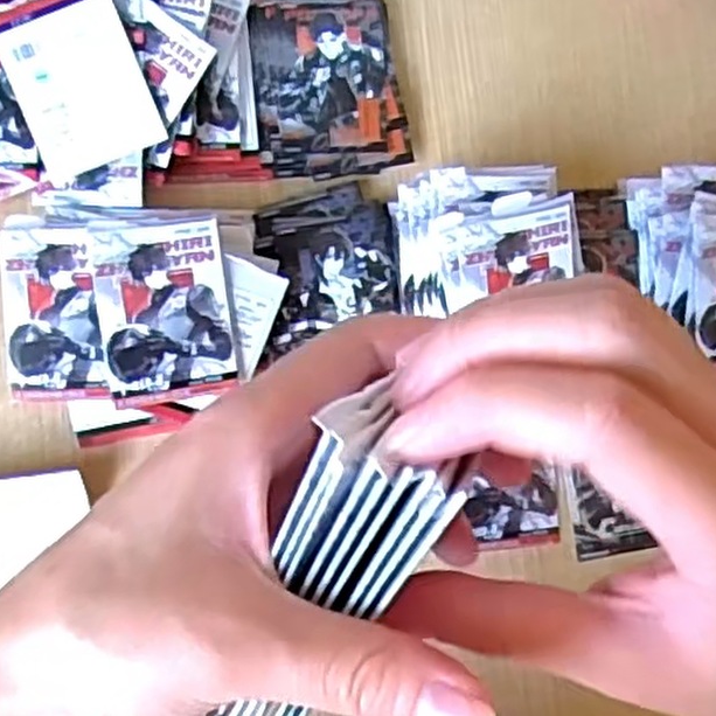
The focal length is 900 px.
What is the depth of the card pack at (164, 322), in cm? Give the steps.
Edges: (151, 223), (178, 398)
Physical size: about 10.4 cm
Apparent size = sqrt((178 - 151)^2 + (398 - 223)^2) = 177 px
Depth = focal length * physical size / apparent size = 900 * 10.4 / 177 = 52.9 cm
